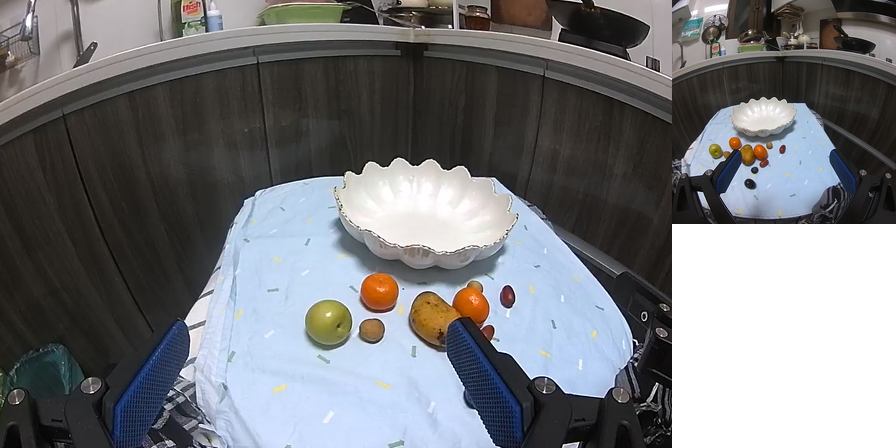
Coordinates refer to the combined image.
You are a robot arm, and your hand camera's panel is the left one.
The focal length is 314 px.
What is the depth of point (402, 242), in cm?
45.8
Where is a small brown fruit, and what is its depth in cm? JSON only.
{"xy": [371, 330], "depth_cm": 31.2}
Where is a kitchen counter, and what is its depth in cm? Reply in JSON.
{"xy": [270, 36], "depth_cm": 52.8}
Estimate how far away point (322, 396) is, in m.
0.266
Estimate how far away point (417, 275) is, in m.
0.404
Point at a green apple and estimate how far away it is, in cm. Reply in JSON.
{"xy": [328, 322], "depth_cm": 30.1}
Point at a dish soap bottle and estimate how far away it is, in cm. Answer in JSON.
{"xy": [187, 13], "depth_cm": 75.3}
